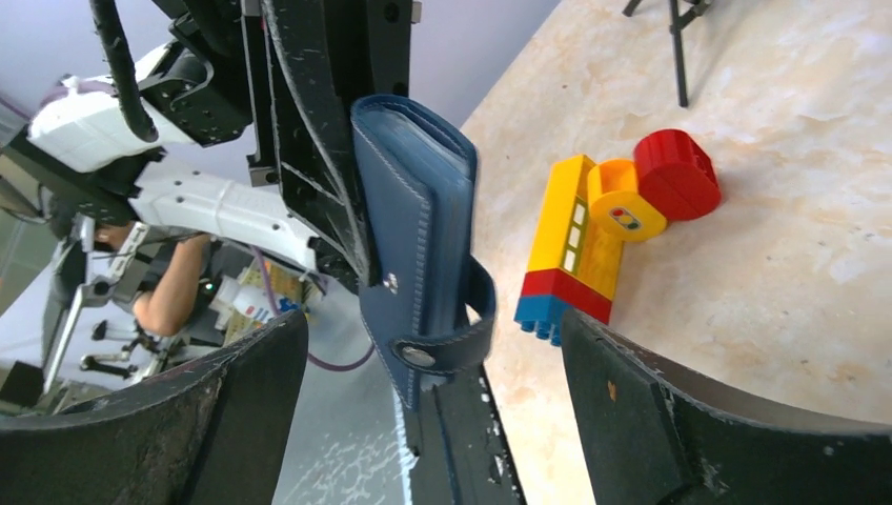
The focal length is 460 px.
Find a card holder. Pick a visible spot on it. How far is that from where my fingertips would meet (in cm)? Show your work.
Where the fingertips would meet: at (434, 318), depth ≈ 14.9 cm
Card holder: at (417, 155), depth ≈ 14.1 cm
Ahead = object depth − fingertip depth = 14.1 − 14.9 = -0.8 cm
Right of the fingertips ≈ -0.5 cm
Down from the fingertips ≈ -5.1 cm
Straight-line distance = √(ahead² + right² + down²) = √((-0.8)² + (-0.5)² + (-5.1)²) = 5.2 cm
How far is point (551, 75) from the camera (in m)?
0.57
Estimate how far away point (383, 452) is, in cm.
48.5
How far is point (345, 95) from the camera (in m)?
0.21
